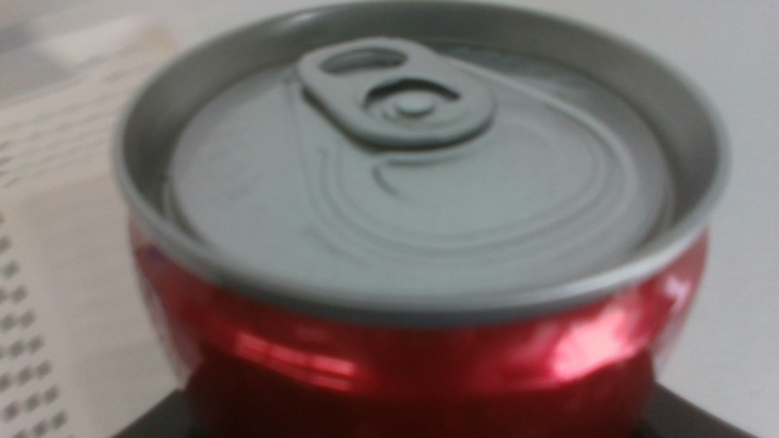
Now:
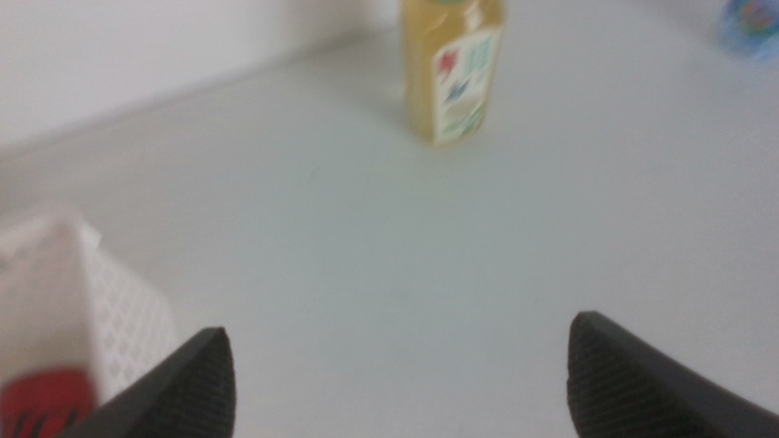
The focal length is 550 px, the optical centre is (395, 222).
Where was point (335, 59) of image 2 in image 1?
out of view
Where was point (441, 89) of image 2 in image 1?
out of view
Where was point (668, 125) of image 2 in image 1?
out of view
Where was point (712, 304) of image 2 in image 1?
out of view
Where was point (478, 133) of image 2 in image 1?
out of view
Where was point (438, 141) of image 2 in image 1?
out of view
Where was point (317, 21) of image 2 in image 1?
out of view
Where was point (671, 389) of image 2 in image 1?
on the gripper
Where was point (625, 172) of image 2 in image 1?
out of view
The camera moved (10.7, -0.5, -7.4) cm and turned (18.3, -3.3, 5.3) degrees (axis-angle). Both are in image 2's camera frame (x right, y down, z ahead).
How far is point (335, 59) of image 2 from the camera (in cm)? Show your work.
Same point in image 1: out of view, so can't triangulate
Depth ≈ 51.1 cm
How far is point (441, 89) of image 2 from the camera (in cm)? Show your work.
Same point in image 1: out of view, so can't triangulate
Depth ≈ 39.7 cm
